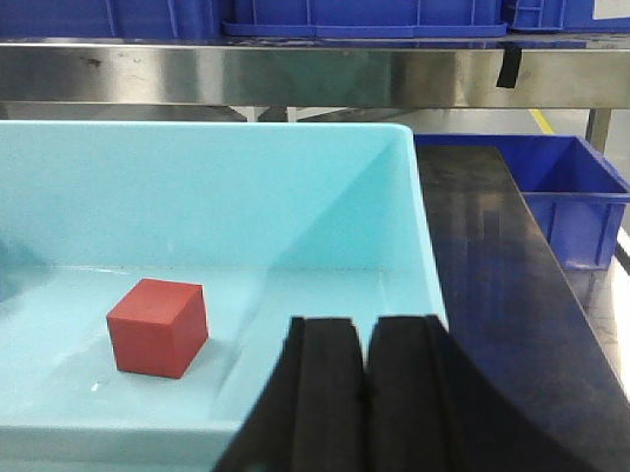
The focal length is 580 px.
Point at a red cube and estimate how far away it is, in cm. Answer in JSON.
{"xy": [157, 323], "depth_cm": 27.2}
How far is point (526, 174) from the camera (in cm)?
131.4
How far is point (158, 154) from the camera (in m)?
0.35
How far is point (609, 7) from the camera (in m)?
0.74
